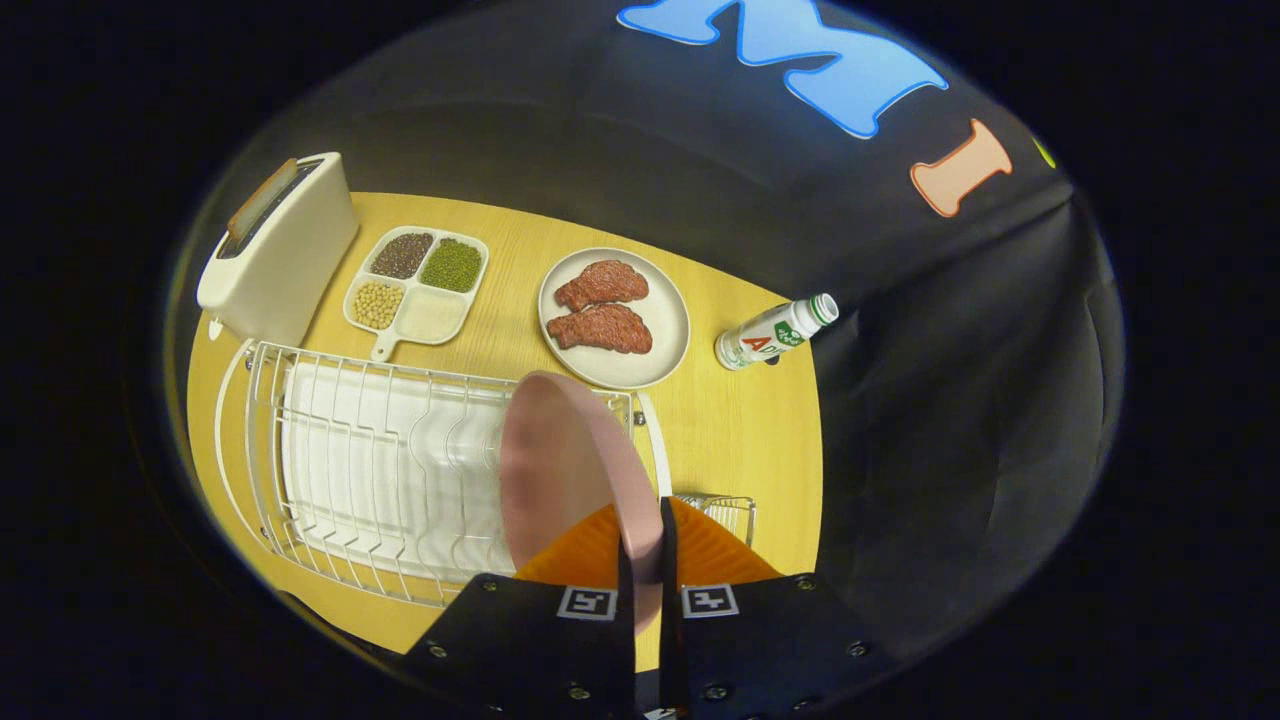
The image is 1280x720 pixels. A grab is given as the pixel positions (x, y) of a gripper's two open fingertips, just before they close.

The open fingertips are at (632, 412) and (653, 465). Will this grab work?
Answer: No

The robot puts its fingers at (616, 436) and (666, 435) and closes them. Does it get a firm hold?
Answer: Yes

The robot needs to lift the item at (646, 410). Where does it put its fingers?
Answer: [[616, 440], [668, 445]]

